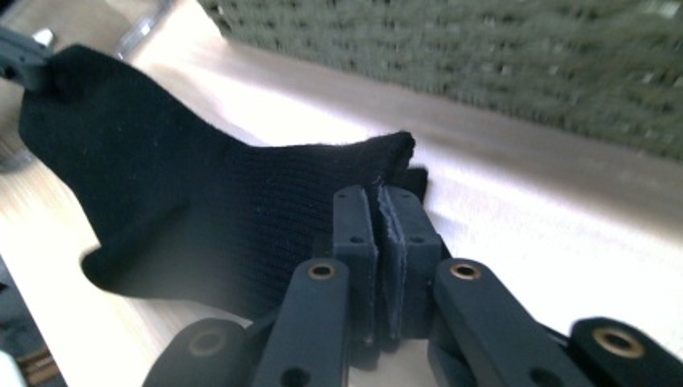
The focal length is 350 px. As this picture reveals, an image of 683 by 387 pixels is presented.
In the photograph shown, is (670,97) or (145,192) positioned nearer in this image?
(670,97)

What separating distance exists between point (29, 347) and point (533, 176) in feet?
1.283

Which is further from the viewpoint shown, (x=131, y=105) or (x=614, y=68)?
(x=131, y=105)

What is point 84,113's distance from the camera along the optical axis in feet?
0.688

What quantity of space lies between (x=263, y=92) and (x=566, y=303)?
177mm

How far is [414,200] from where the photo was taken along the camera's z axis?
0.094m

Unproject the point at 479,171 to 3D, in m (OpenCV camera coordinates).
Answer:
(0.055, -0.008, 0.138)

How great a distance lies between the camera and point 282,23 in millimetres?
183

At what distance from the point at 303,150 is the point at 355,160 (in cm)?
3.3

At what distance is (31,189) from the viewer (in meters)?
0.248

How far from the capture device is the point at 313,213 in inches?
5.06

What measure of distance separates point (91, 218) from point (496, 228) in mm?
202

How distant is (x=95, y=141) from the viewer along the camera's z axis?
203mm

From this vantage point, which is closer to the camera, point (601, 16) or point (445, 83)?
point (601, 16)

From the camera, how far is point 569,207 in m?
0.121

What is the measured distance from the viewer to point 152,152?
0.193m

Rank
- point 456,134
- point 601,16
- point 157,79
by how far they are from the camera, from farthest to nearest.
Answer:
1. point 157,79
2. point 456,134
3. point 601,16

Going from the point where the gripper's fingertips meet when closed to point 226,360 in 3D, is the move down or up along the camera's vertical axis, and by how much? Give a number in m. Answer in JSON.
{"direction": "down", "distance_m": 0.019}

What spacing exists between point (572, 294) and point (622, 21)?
79 millimetres

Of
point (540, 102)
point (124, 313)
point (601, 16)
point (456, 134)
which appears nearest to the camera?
point (601, 16)

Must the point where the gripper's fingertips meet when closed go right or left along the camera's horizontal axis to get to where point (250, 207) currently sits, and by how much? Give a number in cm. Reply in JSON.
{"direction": "left", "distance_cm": 4.8}

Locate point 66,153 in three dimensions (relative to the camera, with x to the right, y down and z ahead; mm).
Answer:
(-161, -23, 205)

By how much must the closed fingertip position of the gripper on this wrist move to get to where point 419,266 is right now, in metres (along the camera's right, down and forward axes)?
(0.008, 0.009, -0.037)

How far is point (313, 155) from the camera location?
5.97 inches

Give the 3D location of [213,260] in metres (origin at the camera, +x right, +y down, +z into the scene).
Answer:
(-0.053, 0.029, 0.147)

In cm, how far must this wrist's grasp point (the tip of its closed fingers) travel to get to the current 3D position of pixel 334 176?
2.8

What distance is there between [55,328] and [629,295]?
252mm
